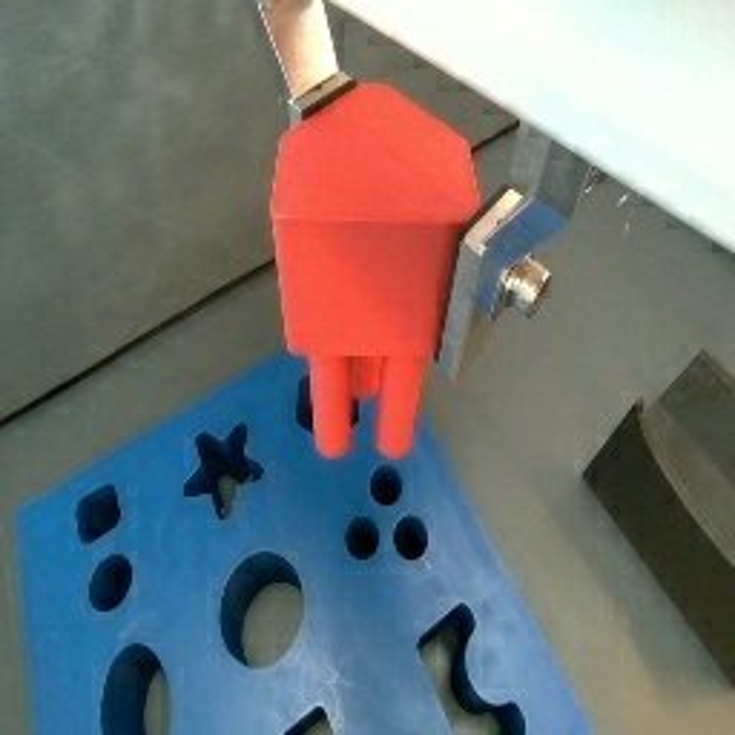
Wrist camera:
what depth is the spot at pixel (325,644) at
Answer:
Roughly 0.222 m from the viewpoint.
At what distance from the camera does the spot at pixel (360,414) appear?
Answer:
It's 0.276 m away.
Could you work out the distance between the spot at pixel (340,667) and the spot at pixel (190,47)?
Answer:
About 0.341 m, straight-line.
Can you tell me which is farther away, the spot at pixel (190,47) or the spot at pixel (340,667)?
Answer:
It's the spot at pixel (190,47).
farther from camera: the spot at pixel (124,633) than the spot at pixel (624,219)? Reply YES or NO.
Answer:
NO
